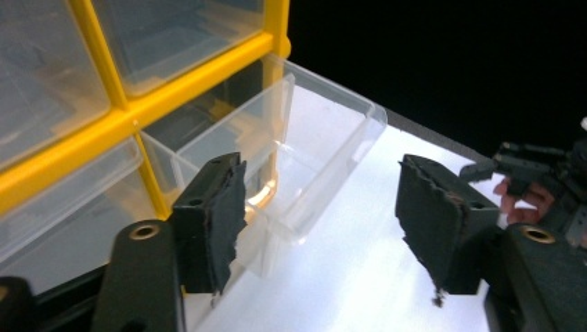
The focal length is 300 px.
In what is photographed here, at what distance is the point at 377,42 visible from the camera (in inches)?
48.54

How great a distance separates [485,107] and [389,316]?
1.146m

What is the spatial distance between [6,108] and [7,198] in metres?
0.035

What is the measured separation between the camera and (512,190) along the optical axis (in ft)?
1.077

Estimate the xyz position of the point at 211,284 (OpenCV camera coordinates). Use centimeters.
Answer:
(-2.1, 3.1, 7.7)

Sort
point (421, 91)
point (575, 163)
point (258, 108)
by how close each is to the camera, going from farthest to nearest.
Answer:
point (421, 91) → point (575, 163) → point (258, 108)

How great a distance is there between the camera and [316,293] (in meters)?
0.312

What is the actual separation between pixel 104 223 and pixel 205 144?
0.076m

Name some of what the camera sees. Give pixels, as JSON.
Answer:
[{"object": "pulled-out clear drawer", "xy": [305, 151]}]

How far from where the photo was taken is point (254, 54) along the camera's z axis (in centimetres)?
21.3

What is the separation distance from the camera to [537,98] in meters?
1.055

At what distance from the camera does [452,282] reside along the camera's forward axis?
7.8cm

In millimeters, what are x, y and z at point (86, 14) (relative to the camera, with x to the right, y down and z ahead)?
(-80, -59, 116)

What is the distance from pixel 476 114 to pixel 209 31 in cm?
129.6

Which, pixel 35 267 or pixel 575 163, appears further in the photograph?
pixel 575 163

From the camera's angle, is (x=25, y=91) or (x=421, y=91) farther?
(x=421, y=91)

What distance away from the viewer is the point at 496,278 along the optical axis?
0.070 metres

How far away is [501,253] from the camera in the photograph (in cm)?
6.7
